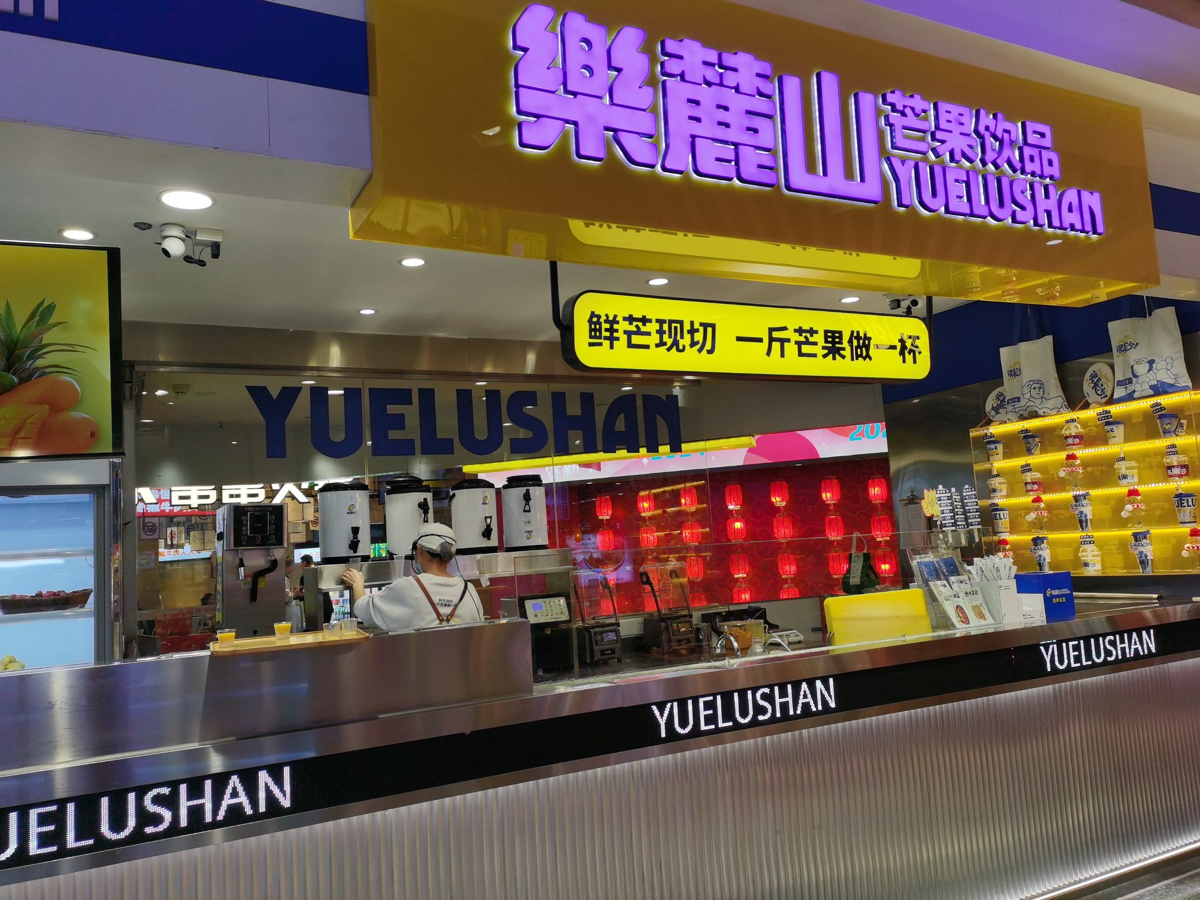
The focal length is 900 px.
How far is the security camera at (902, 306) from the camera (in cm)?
515.5
